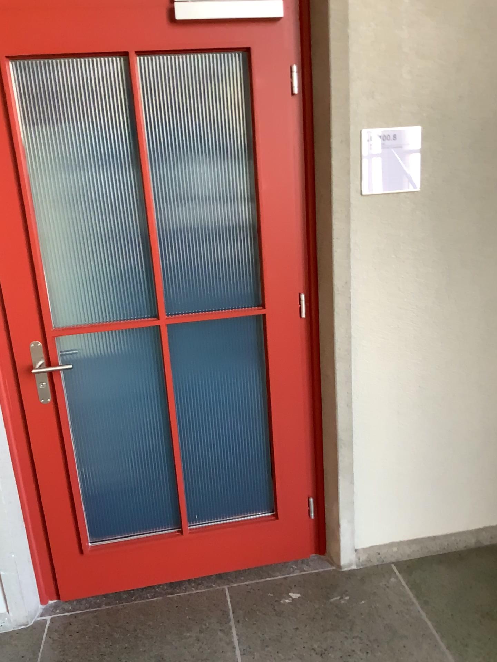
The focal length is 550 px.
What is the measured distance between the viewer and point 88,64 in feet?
8.75

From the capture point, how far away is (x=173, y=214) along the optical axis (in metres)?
1.93

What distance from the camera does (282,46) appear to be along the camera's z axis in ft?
5.98

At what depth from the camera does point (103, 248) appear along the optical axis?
9.12 ft

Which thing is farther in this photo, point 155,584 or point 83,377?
point 155,584

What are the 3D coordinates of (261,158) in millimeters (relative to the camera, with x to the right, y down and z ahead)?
(48, -572, 1894)

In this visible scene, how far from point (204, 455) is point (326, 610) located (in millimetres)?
730

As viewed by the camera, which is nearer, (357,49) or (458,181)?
(357,49)

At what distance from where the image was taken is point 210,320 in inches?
78.1

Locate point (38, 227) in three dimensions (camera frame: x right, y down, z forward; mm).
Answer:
(-1022, -472, 2695)

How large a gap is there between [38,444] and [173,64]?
4.62ft

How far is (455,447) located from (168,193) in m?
1.52

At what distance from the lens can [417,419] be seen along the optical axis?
219 cm

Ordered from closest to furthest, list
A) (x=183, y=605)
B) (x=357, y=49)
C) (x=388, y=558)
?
1. (x=357, y=49)
2. (x=183, y=605)
3. (x=388, y=558)

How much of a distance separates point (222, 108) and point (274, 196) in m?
0.34

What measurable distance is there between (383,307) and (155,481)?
1.09 metres

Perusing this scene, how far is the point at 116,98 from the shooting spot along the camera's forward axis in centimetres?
268

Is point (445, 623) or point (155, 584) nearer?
point (445, 623)

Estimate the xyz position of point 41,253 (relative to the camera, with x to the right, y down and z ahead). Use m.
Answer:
(-1.04, -0.36, 2.79)

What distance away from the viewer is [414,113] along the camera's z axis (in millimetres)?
1884

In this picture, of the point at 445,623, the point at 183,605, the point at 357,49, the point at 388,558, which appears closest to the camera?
the point at 357,49

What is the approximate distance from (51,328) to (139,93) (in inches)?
33.9

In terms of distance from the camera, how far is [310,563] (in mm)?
2297
